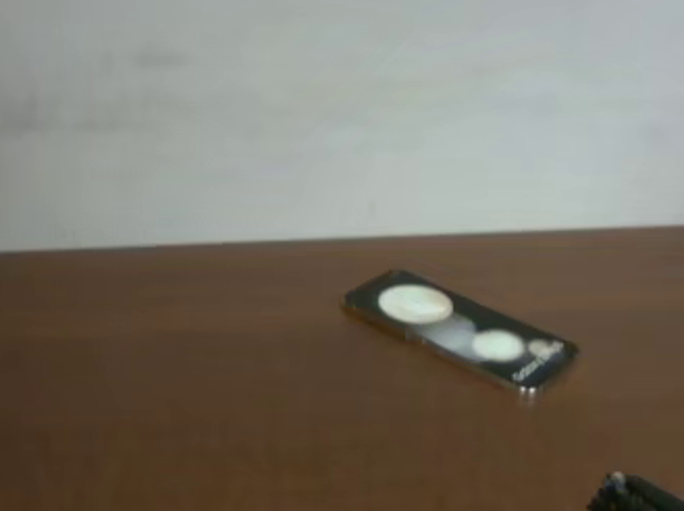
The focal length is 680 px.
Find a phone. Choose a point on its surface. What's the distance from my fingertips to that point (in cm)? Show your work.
Where the fingertips would meet: at (284, 506), depth ~ 9.5 cm
Phone: at (425, 314), depth ~ 50.4 cm
Ahead = object depth - fingertip depth = 50.4 - 9.5 = 40.9 cm
Right of the fingertips ~ 10.1 cm
Down from the fingertips ~ 0.2 cm
Distance = sqrt(ahead**2 + right**2 + down**2) = sqrt(40.9**2 + 10.1**2 + 0.2**2) = 42.1 cm
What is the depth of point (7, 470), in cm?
37.6
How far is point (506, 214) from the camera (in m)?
0.642
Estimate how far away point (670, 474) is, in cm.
36.8
